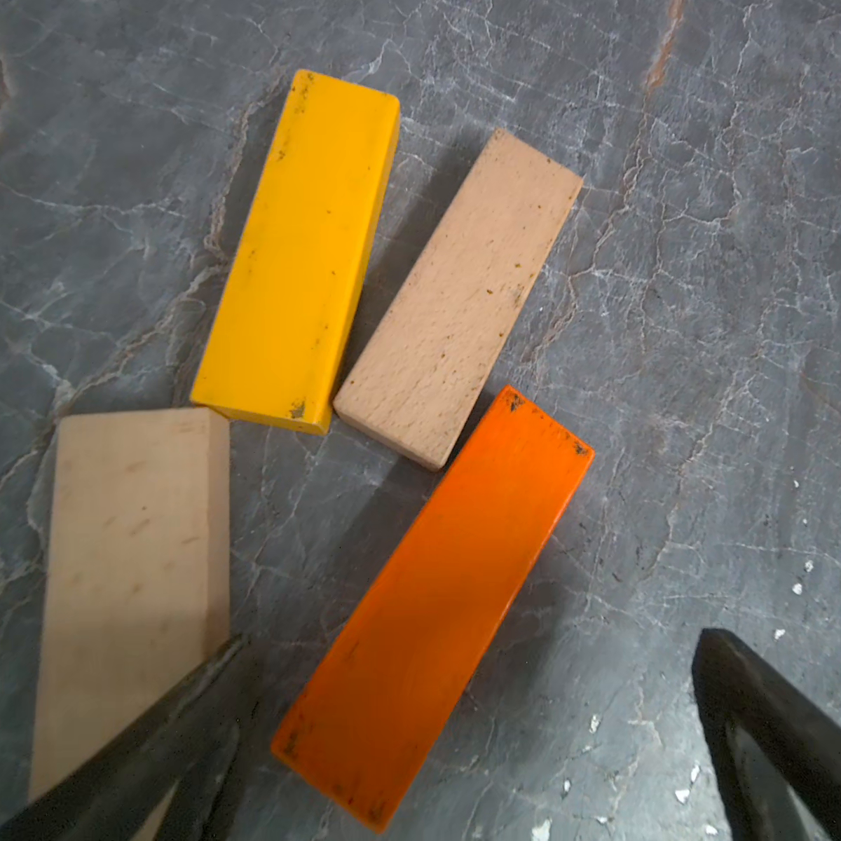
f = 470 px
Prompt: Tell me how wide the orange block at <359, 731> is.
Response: 2.8 centimeters

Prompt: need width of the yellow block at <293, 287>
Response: 3.0 centimeters

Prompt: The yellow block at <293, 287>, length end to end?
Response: 9.0 centimeters

